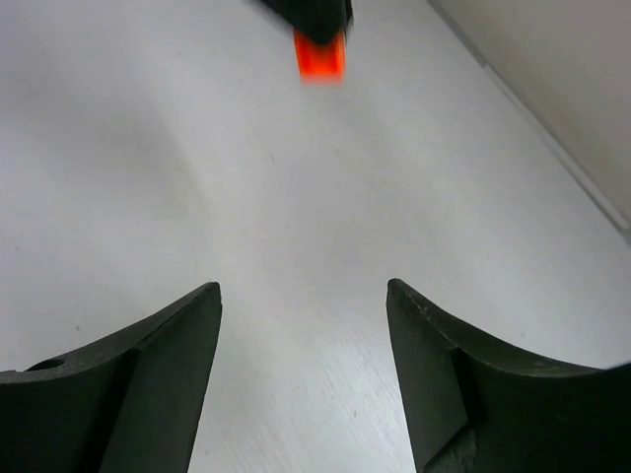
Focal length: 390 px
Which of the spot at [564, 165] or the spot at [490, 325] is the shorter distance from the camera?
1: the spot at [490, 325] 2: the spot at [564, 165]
1

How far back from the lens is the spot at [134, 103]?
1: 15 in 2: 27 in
1

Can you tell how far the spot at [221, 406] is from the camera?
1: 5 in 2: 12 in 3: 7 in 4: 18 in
2

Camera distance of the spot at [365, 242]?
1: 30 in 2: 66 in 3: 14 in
3

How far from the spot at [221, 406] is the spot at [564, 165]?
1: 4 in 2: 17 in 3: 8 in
2

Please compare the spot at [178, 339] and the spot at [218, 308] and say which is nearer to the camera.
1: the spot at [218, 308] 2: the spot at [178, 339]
2

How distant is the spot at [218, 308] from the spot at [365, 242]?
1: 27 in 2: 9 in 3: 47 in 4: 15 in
2

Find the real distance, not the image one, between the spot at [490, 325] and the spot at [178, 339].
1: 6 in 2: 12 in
2

